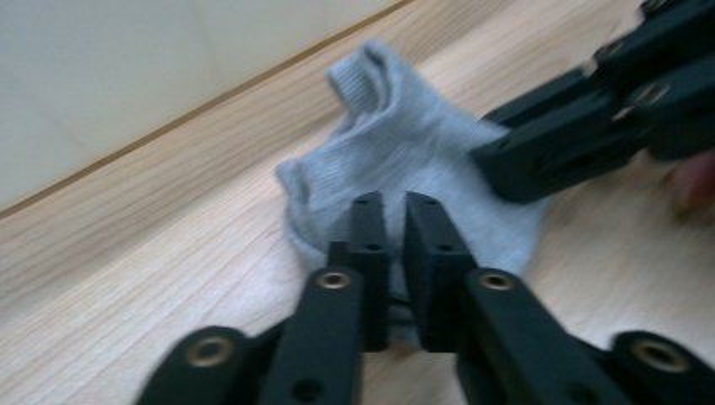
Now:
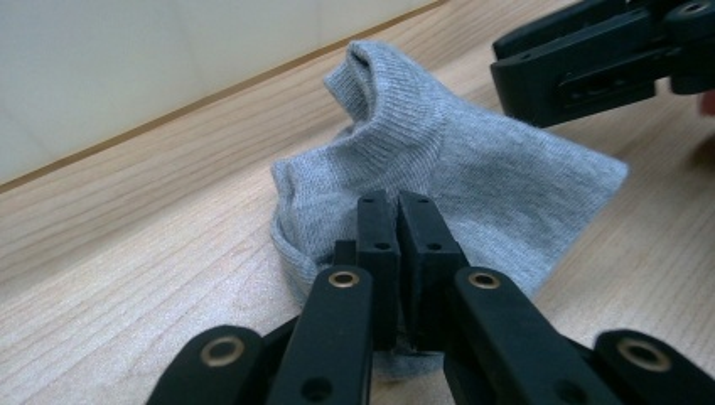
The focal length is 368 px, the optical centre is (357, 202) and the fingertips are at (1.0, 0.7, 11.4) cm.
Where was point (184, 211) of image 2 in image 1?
[216, 200]
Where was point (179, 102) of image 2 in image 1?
[201, 98]
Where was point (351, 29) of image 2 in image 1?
[355, 17]
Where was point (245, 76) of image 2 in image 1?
[261, 70]
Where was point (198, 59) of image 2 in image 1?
[217, 57]
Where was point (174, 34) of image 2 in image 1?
[195, 35]
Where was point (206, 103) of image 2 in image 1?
[226, 98]
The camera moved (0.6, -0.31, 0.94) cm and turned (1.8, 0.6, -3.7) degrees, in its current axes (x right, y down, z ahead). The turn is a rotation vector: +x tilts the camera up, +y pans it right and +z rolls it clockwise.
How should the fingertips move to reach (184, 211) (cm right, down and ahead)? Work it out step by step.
In image 1: (216, 200)
Lens distortion: small
Without the rotation = (216, 200) rotated by (-1.8, -0.6, 3.7) degrees = (212, 202)
Disparity in x = 212 − 184 = 28 px
Pixels from centre = 212 − 357 = -145 px
Depth = (focal length × move right − pixels from centre × move ahead) / disparity = (368 × 0.6 − (-145) × 0.94) / 28 = (220.8 − (-136.3)) / 28 = 357.1 / 28 = 12.8 cm
Right of the camera = (x − centre x) × depth / focal length = (184 − 357) × 12.8 / 368 = -6.0 cm
Down from the camera = (y − centre y) × depth / focal length = (211 − 202) × 12.8 / 368 = 0.3 cm
Offset = (right, down, depth) − fingertips = (-6.0, 0.3, 12.8) − (1.0, 0.7, 11.4) = (-7.0, -0.4, 1.4) cm
Between the fingers? no
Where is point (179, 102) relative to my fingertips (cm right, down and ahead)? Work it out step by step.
In image 1: (201, 98)
Lens distortion: small
Without the rotation = (201, 98) rotated by (-1.8, -0.6, 3.7) degrees = (204, 100)
Disparity in x = 204 − 179 = 25 px
Pixels from centre = 204 − 357 = -153 px
Depth = (focal length × move right − pixels from centre × move ahead) / disparity = (368 × 0.6 − (-153) × 0.94) / 25 = (220.8 − (-143.82)) / 25 = 364.62 / 25 = 14.6 cm
Right of the camera = (x − centre x) × depth / focal length = (179 − 357) × 14.6 / 368 = -7.1 cm
Down from the camera = (y − centre y) × depth / focal length = (102 − 202) × 14.6 / 368 = -4.0 cm
Offset = (right, down, depth) − fingertips = (-7.1, -4.0, 14.6) − (1.0, 0.7, 11.4) = (-8.1, -4.7, 3.2) cm
Between the fingers? no
